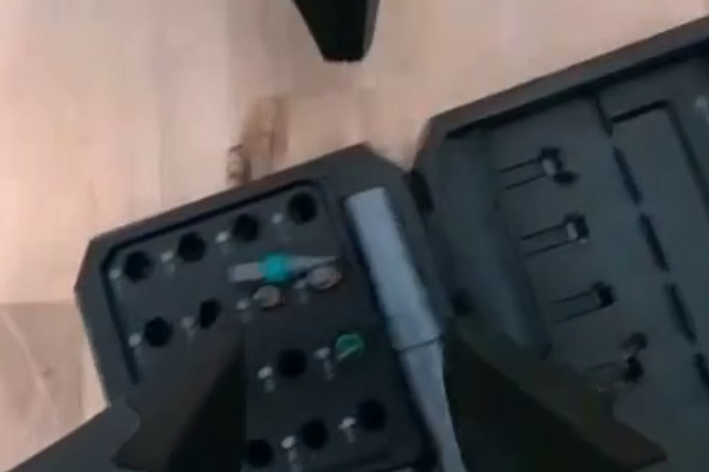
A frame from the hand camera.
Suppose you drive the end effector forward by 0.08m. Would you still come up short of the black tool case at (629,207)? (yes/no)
no
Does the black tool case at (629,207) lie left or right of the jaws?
right
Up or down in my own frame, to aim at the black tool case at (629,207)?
up
